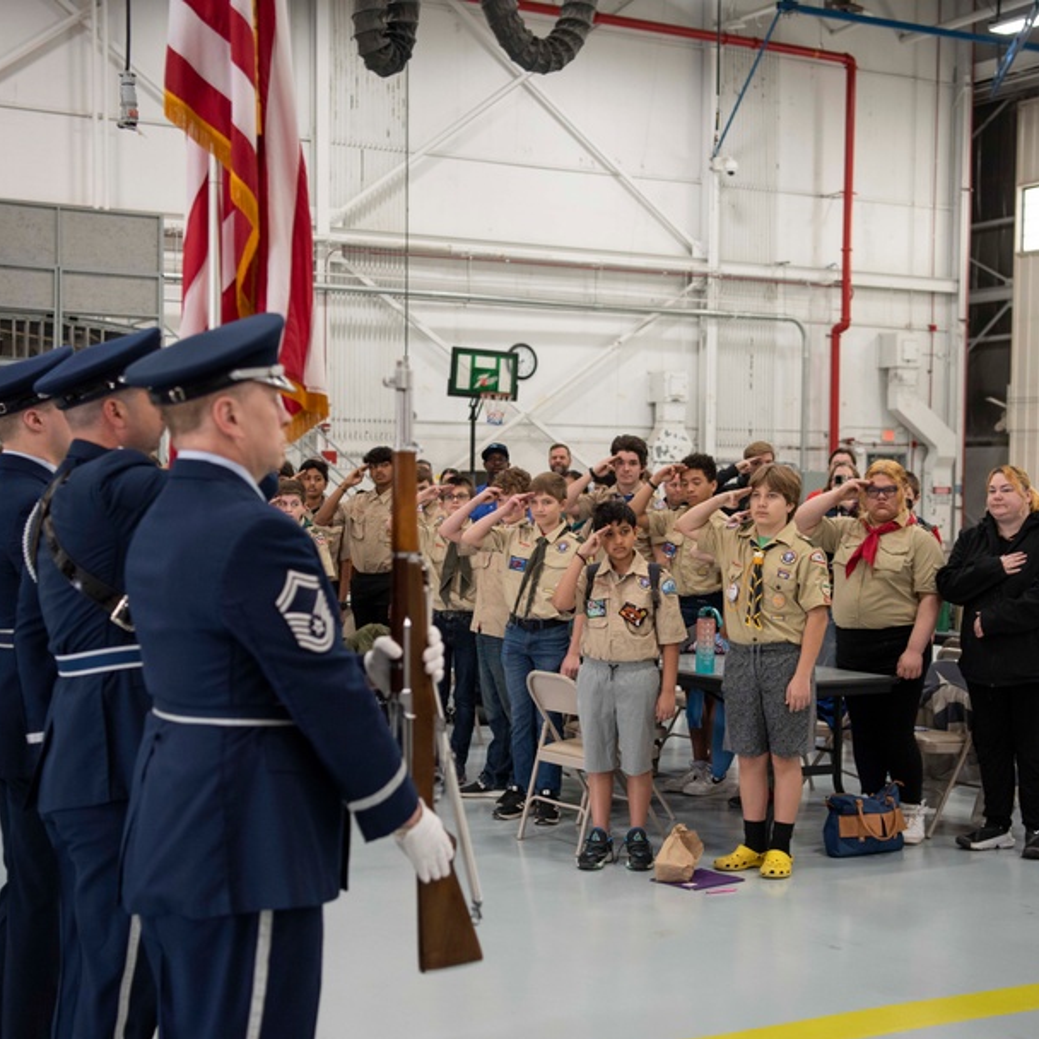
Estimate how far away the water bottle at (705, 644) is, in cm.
660.9
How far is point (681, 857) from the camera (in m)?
5.727
